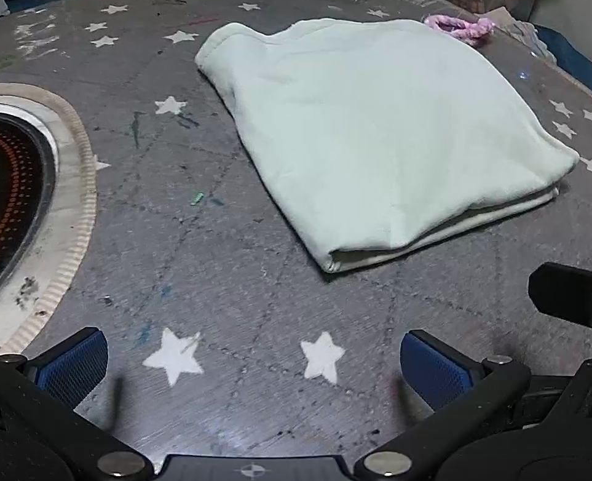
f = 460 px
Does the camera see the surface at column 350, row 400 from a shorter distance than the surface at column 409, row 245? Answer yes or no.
Yes
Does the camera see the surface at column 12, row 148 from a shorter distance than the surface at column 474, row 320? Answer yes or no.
No
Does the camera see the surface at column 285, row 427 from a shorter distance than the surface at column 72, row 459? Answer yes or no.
No
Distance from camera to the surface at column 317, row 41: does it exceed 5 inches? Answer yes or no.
Yes
